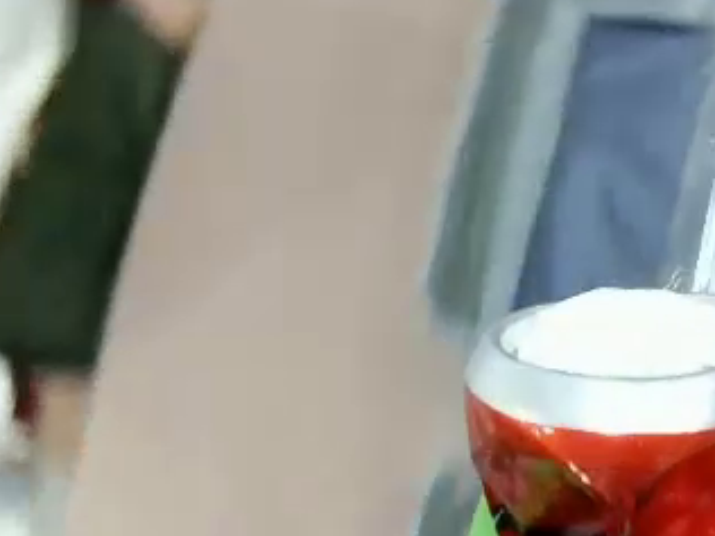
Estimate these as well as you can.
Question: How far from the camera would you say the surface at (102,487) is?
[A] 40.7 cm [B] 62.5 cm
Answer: B

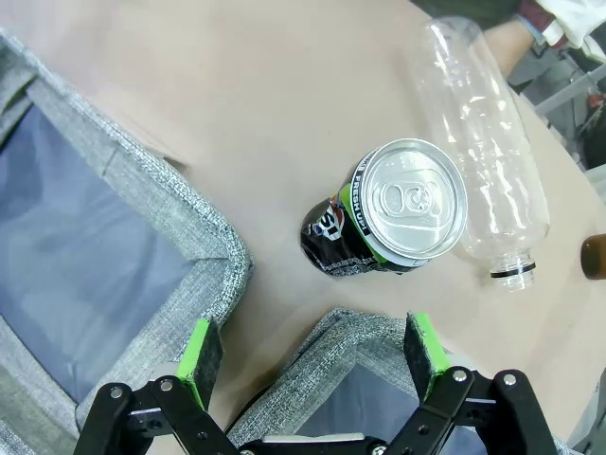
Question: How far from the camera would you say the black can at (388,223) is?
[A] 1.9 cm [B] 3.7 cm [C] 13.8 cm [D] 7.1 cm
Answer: C

